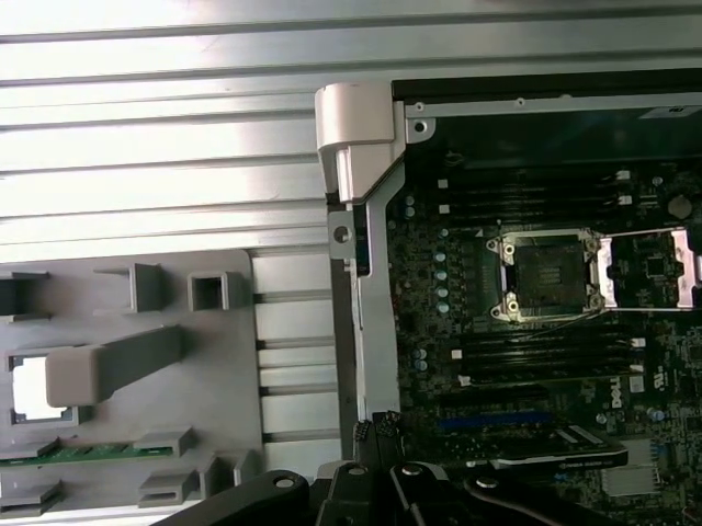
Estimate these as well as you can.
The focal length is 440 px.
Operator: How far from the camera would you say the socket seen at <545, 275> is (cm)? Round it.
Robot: That's 36 centimetres.
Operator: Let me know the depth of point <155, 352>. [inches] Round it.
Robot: Somewhere near 12 inches.
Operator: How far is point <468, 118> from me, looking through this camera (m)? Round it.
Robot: Somewhere near 0.22 metres.
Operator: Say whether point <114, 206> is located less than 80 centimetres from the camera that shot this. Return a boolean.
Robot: True
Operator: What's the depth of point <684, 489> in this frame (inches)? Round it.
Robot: That's 14 inches.
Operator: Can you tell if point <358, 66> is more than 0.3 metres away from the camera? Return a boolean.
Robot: True
